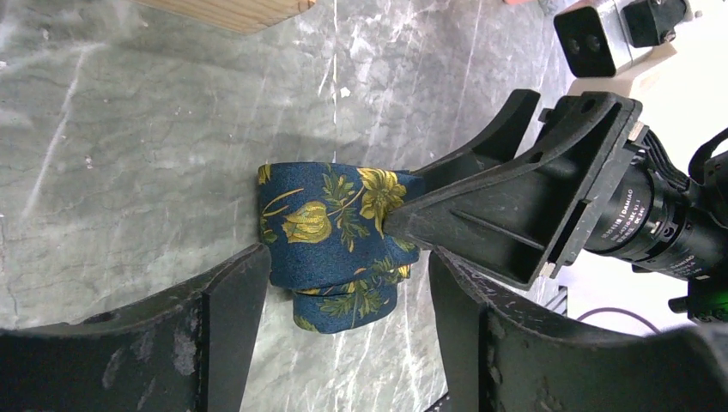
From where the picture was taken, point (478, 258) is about 189 millimetres away.
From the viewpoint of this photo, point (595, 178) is 170 millimetres away.
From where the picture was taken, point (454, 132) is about 344 millimetres away.
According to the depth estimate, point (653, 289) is 639 millimetres from the camera.
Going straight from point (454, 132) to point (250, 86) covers 216 millimetres.
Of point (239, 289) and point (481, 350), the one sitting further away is point (239, 289).
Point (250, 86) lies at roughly 180 millimetres from the camera.
